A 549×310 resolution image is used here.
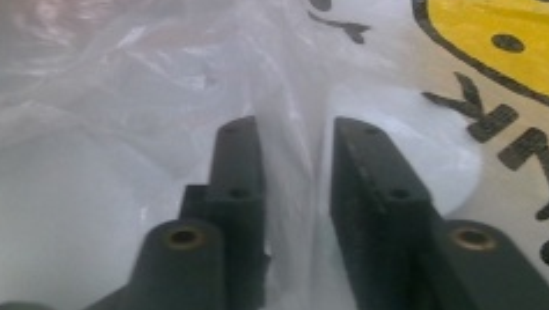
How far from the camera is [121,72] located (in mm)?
206

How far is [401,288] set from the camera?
77 millimetres

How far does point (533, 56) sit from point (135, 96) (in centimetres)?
15.4

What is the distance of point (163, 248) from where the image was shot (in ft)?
0.226

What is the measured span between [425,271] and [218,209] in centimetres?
3.1

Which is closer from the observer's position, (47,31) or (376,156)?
(376,156)

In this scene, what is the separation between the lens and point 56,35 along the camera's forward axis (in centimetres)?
20.9

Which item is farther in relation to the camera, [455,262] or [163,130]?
[163,130]

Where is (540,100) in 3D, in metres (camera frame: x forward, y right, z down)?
(0.176, 0.092, -0.019)

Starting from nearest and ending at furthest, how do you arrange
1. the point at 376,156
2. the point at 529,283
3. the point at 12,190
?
the point at 529,283 < the point at 376,156 < the point at 12,190

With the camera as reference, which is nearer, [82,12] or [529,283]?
[529,283]

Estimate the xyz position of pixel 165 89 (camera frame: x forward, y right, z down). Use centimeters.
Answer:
(20.0, -4.4, -2.7)

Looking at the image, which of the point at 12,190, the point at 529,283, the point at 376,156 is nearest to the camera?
the point at 529,283

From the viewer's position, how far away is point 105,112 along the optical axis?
20.5 cm

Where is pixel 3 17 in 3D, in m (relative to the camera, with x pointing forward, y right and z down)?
(0.203, -0.114, -0.058)

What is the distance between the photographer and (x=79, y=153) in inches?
7.94

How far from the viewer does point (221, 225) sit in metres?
0.077

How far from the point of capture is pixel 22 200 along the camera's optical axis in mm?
195

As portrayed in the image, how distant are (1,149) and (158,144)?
6.9 centimetres

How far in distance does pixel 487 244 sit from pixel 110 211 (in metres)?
0.152

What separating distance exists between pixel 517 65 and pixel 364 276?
13.9cm

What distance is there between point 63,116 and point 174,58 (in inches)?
2.11

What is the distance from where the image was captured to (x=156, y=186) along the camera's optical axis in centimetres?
19.2
